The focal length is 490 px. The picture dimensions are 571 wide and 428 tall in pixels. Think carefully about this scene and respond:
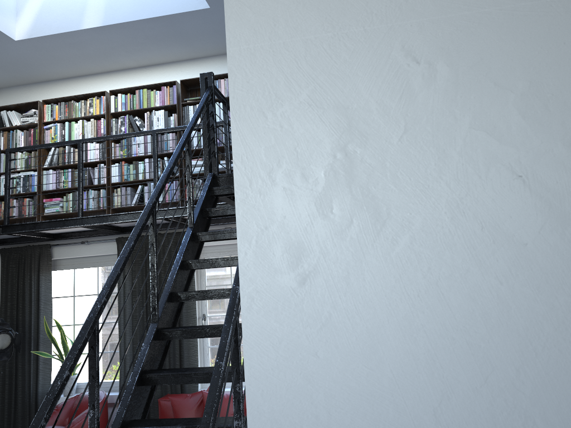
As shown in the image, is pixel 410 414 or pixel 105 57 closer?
pixel 410 414

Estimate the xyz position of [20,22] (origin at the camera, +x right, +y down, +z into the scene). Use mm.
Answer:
(-2911, -1885, 5424)

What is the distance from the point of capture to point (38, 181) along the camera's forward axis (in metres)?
5.95

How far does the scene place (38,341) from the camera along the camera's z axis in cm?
582

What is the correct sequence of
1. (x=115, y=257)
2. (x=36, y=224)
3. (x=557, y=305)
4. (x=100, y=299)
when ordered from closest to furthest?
(x=557, y=305) → (x=100, y=299) → (x=36, y=224) → (x=115, y=257)

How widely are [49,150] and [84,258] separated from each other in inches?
55.9

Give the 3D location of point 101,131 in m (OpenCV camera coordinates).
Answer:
(-2.21, -0.75, 5.92)

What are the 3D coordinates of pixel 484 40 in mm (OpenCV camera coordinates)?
(360, -277, 891)

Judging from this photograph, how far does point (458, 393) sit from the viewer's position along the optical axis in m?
0.81

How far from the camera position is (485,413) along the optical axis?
2.61ft

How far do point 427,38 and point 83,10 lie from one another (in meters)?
5.30

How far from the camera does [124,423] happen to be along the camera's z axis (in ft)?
6.74

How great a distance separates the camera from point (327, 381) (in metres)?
0.85

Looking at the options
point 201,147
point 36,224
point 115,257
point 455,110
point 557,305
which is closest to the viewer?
point 557,305

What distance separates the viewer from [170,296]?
2.65 m

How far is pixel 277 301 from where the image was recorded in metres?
0.88

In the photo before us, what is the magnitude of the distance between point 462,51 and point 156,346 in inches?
81.1

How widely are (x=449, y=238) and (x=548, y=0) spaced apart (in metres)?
0.46

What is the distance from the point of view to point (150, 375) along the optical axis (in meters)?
2.22

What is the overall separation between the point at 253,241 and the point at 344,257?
17cm

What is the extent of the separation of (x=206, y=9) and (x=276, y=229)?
15.3 ft

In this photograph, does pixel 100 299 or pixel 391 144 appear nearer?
pixel 391 144

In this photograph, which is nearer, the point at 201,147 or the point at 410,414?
the point at 410,414
